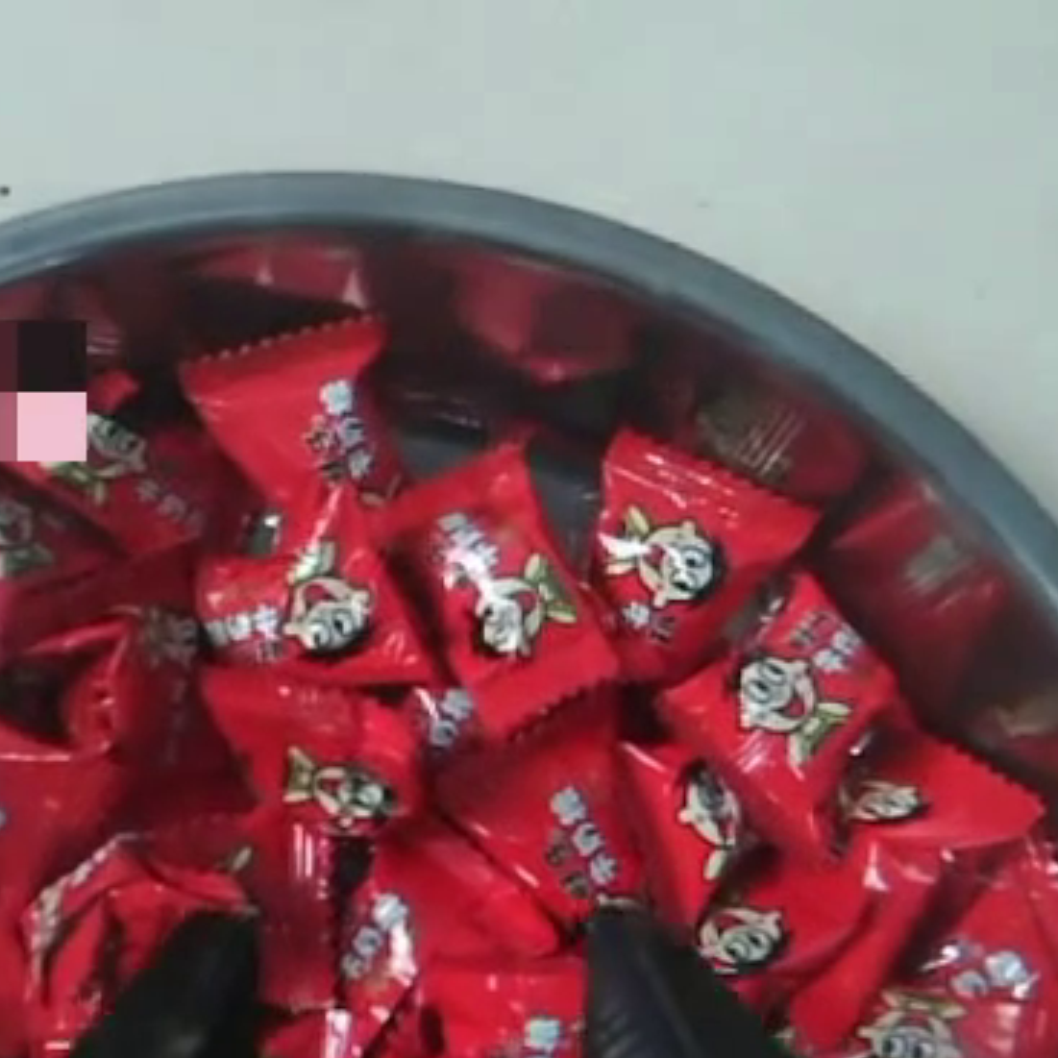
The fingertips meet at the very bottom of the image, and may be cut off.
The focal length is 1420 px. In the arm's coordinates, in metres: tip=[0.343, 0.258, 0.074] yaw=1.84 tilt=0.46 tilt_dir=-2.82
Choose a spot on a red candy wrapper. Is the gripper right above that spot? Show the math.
Red candy wrapper: at (690, 534)
Where the gripper would land: (430, 919)
Gap right in the picture ≈ 0.035 m
Gap up in the picture ≈ 0.054 m
Picture right, in the arm's axes = (cos(yaw), sin(yaw)) = (cos(1.84), sin(1.84)) = (-0.266, 0.964)
Picture up, in the arm's axes = (-sin(yaw), cos(yaw)) = (-0.964, -0.266)
Move = gap right · picture right + gap up · picture up = 0.035 · (-0.266, 0.964) + 0.054 · (-0.964, -0.266) = (-0.061, 0.019) m
Target = tip + move = (0.343, 0.258) + (-0.061, 0.019) = (0.282, 0.277) m
Distance to move = √((-0.061)² + 0.019²) = 0.064 m
Lined up (within 0.02 m)? 0.064 ≥ 0.02, so no
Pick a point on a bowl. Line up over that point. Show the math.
Bowl: at (563, 318)
Where the gripper would land: (430, 919)
Gap right in the picture ≈ 0.017 m
Gap up in the picture ≈ 0.083 m
Picture right, in the arm's axes = (cos(yaw), sin(yaw)) = (cos(1.84), sin(1.84)) = (-0.266, 0.964)
Picture up, in the arm's axes = (-sin(yaw), cos(yaw)) = (-0.964, -0.266)
Move = gap right · picture right + gap up · picture up = 0.017 · (-0.266, 0.964) + 0.083 · (-0.964, -0.266) = (-0.085, -0.006) m
Target = tip + move = (0.343, 0.258) + (-0.085, -0.006) = (0.258, 0.252) m
Distance to move = √((-0.085)² + (-0.006)²) = 0.085 m
Already lined up (within 0.02 m)? 0.085 ≥ 0.02, so no
